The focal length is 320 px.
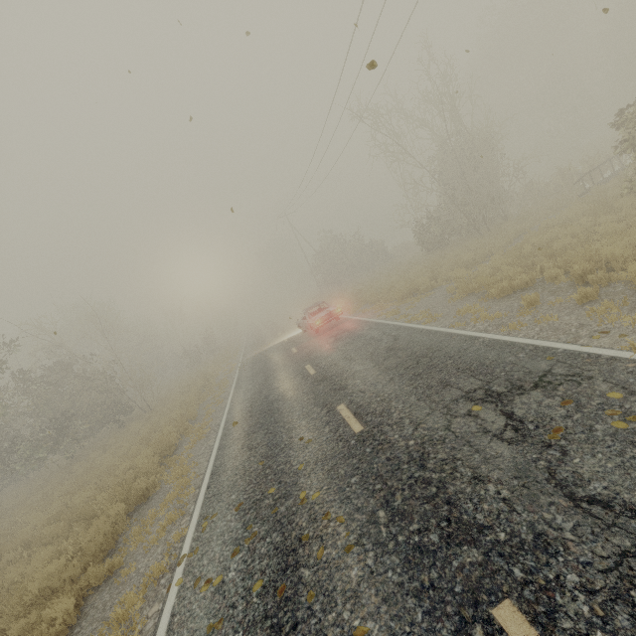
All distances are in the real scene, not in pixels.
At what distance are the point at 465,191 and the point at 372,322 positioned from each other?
1376cm

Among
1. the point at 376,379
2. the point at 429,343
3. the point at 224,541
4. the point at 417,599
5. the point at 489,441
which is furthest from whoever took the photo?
the point at 429,343

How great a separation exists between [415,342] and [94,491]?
11557mm

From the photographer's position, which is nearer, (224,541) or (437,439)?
(437,439)

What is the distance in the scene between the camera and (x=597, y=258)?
8.16 m

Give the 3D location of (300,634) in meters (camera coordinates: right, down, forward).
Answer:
(-0.17, 3.07, 3.09)

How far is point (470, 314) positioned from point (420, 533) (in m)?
7.27

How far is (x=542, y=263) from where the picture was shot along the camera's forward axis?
967 cm

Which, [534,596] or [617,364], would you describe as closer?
[534,596]

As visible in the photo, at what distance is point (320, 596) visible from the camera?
3328mm

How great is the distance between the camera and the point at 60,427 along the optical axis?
60.7 feet

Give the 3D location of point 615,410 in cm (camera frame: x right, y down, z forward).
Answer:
(338, 106, 361)

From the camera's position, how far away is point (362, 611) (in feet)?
9.77

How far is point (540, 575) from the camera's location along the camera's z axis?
254 cm

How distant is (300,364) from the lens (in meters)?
13.0

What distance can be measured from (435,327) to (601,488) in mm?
6627

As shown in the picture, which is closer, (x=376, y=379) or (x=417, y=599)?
(x=417, y=599)

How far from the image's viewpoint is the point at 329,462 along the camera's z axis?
216 inches

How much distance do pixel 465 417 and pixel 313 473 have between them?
2.65 metres

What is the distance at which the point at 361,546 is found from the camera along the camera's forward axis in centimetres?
363

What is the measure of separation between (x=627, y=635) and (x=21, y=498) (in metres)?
23.5

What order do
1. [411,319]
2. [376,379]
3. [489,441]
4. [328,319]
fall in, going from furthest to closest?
[328,319], [411,319], [376,379], [489,441]
